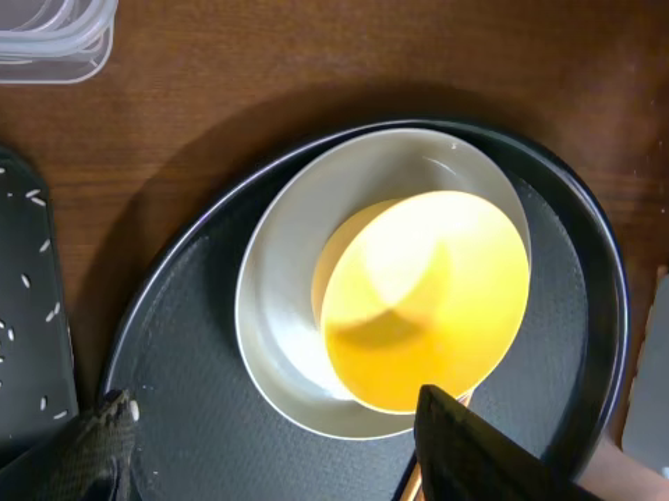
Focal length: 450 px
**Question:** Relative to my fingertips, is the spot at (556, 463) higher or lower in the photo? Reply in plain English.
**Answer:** In the photo, the spot at (556, 463) appears lower than the fingertips.

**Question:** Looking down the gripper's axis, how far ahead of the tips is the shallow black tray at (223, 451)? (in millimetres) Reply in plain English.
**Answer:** The along-axis distance from the fingertips to the shallow black tray at (223, 451) works out to 126mm.

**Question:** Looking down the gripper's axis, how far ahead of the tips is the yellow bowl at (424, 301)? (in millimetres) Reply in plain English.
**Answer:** The along-axis distance from the fingertips to the yellow bowl at (424, 301) works out to 170mm.

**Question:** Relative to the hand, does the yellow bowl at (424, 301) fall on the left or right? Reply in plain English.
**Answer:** From the hand's current position, the yellow bowl at (424, 301) is to the right.

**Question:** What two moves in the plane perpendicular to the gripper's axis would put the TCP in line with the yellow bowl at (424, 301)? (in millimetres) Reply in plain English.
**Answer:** Aligning the claw with the yellow bowl at (424, 301) in the gripper's frame takes 92mm right and 80mm down.

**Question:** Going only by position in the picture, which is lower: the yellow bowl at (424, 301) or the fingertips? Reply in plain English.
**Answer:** The fingertips are lower in the picture.

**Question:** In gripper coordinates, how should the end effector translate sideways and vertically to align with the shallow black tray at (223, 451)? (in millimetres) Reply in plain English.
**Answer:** The in-plane displacement from the gripper axis to the shallow black tray at (223, 451) amounts to 33mm left and 163mm down.

